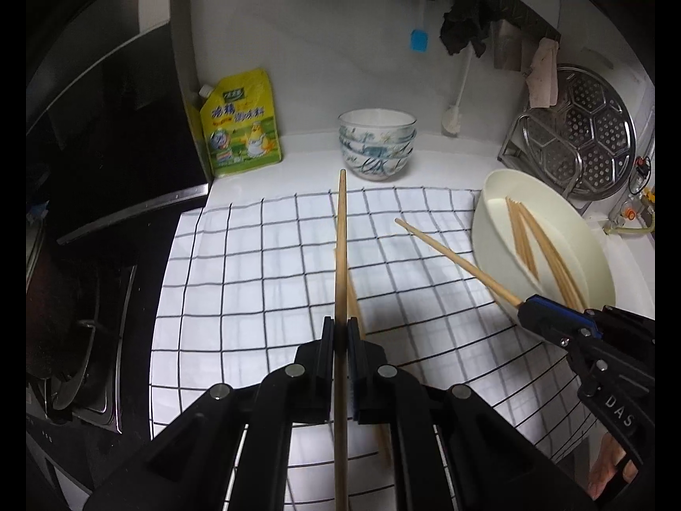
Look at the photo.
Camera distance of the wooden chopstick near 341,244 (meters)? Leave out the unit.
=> 0.152
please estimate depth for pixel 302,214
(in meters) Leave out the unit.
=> 0.304
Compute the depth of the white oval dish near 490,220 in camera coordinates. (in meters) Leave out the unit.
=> 0.225
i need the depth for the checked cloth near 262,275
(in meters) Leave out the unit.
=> 0.258
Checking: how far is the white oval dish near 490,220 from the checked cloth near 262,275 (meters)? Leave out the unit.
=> 0.261
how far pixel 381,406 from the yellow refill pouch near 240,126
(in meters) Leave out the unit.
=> 0.417
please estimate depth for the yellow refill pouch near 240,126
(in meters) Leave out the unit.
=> 0.327
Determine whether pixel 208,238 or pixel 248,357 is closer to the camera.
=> pixel 248,357
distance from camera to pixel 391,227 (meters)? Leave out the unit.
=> 0.308
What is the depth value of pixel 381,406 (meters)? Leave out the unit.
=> 0.067
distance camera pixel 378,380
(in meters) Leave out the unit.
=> 0.076
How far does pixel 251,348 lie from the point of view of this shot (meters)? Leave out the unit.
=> 0.211
